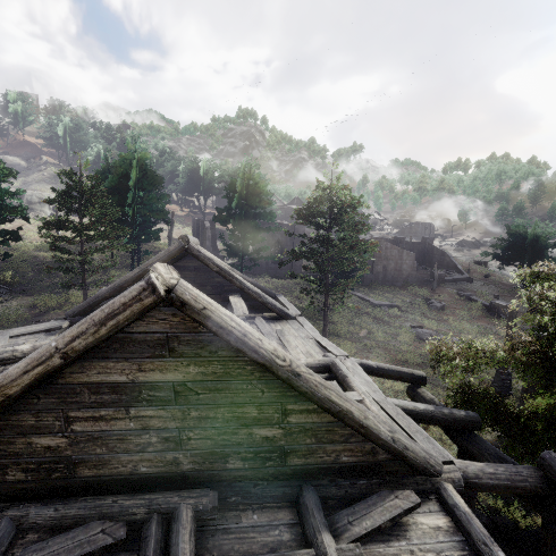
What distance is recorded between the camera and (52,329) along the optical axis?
37.2 ft

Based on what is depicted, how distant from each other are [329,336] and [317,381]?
20.9 m

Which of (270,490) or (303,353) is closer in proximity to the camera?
(270,490)

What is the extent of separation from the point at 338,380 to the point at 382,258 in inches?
1558

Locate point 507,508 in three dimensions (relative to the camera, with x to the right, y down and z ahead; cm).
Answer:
(744, 754, 1246)

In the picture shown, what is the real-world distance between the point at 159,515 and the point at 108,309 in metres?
2.86

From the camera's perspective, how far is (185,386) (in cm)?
493

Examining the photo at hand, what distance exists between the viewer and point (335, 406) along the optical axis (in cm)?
541

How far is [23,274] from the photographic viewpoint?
29.0 m

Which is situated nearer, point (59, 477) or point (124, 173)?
point (59, 477)

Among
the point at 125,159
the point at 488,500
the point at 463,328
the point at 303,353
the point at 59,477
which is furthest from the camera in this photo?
the point at 463,328

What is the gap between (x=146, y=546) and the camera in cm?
438

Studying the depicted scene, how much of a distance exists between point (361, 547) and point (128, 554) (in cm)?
301

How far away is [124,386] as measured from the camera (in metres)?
4.75

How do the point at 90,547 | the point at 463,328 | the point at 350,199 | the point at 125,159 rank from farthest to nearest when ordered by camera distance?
1. the point at 463,328
2. the point at 125,159
3. the point at 350,199
4. the point at 90,547

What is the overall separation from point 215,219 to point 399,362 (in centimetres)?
1874

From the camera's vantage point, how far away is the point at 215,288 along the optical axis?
1874 centimetres

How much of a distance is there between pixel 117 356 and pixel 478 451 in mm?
8118

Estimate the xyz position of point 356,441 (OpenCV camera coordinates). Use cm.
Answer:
(119, 251, 566)

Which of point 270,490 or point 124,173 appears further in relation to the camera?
point 124,173

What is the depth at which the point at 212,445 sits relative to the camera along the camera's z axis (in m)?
5.18

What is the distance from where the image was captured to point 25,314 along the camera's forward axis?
21.3 metres

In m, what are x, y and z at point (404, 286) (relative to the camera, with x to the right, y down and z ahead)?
(16.11, 1.13, 48.24)
